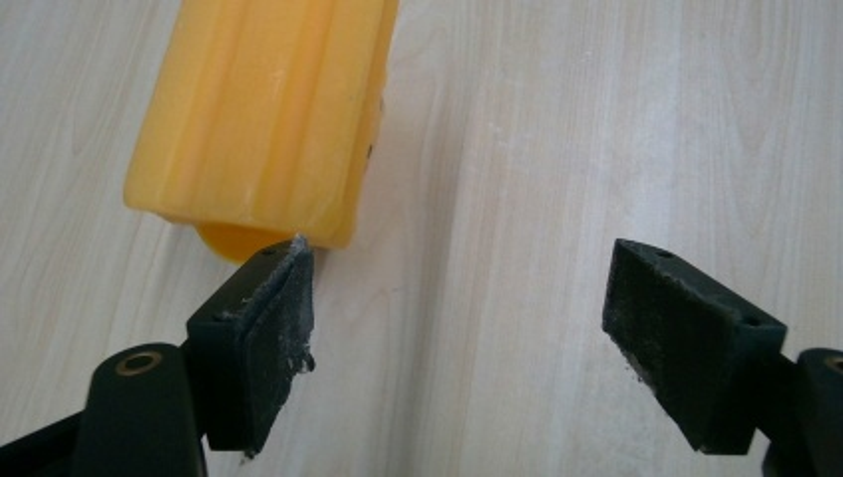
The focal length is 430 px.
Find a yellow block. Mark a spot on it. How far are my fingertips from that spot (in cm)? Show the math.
Where the fingertips would meet: at (458, 267), depth ≈ 11.4 cm
Yellow block: at (259, 132), depth ≈ 13.5 cm
Forward = object depth − fingertip depth = 13.5 − 11.4 = 2.1 cm
Right of the fingertips ≈ -6.0 cm
Down from the fingertips ≈ -4.1 cm
Distance = √(forward² + right² + down²) = √(2.1² + (-6.0)² + (-4.1)²) = 7.6 cm
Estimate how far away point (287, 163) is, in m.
0.13
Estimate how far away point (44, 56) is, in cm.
25.5
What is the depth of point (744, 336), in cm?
6.4
